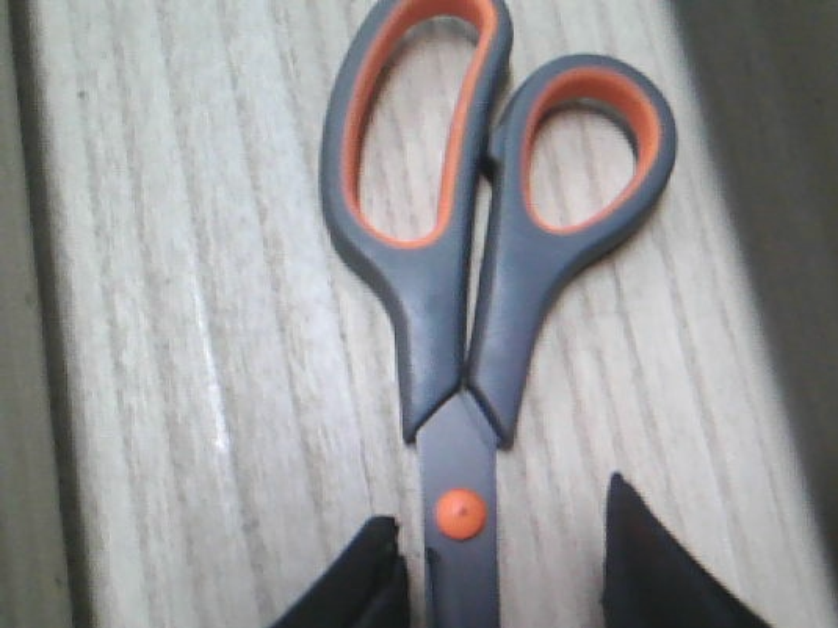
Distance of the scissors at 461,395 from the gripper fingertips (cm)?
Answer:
5.2cm from the fingertips.
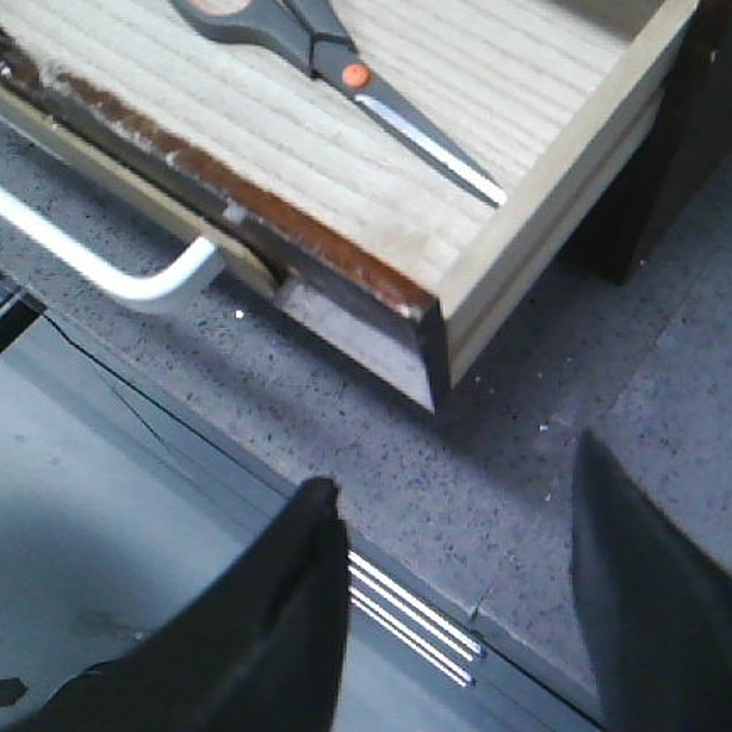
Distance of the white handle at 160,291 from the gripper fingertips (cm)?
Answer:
16.9cm from the fingertips.
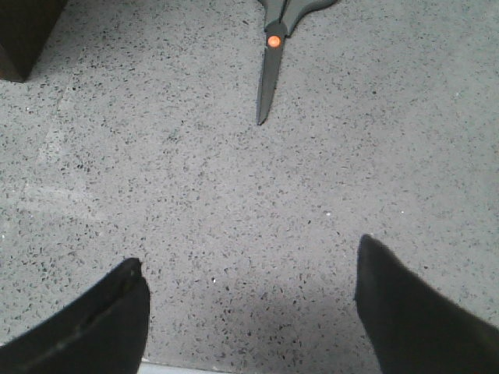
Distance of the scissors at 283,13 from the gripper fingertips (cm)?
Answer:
28.4cm from the fingertips.
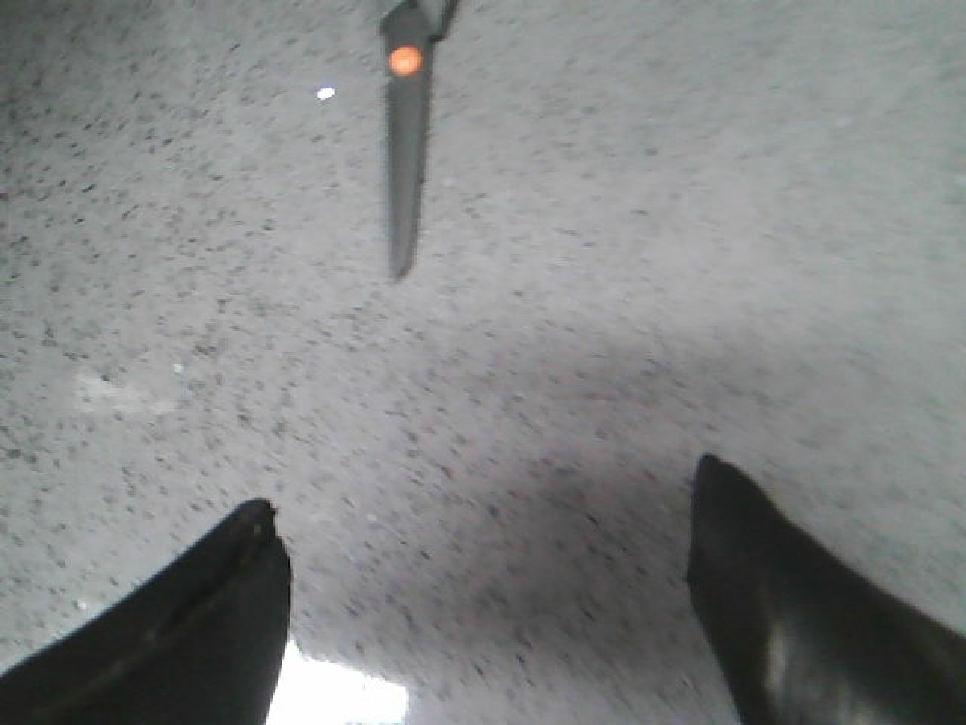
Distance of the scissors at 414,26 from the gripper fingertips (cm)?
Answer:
21.3cm from the fingertips.
